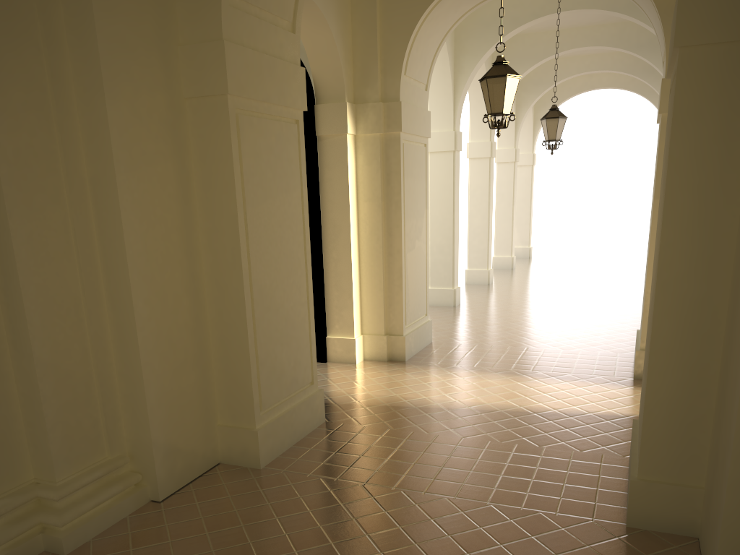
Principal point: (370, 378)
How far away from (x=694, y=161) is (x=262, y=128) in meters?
3.83

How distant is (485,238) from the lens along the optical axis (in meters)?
18.4

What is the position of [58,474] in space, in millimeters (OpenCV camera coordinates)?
(-2556, 788, 5200)

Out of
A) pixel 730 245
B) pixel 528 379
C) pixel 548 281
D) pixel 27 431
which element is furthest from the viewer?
pixel 548 281

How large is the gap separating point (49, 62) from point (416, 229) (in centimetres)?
667

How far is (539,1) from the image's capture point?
1296 centimetres

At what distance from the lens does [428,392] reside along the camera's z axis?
29.1ft

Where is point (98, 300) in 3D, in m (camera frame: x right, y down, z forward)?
(-2.31, -0.67, 5.39)

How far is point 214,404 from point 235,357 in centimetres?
58

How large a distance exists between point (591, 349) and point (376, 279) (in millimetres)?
3939

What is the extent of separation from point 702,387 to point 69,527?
16.7 ft

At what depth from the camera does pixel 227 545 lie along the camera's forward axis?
16.8ft

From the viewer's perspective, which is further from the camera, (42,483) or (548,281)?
(548,281)

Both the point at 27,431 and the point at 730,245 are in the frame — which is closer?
the point at 730,245

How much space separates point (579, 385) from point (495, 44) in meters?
8.56

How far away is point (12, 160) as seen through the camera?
4593 millimetres

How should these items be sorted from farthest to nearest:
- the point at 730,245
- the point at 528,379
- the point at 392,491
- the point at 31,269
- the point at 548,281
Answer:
1. the point at 548,281
2. the point at 528,379
3. the point at 392,491
4. the point at 31,269
5. the point at 730,245

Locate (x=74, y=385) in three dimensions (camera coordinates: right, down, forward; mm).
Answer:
(-2463, 59, 5268)

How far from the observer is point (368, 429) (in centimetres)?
753

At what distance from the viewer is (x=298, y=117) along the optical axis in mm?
6737

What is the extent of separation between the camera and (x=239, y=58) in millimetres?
5642

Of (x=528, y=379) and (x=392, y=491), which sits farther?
(x=528, y=379)

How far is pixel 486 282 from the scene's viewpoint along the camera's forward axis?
18726mm
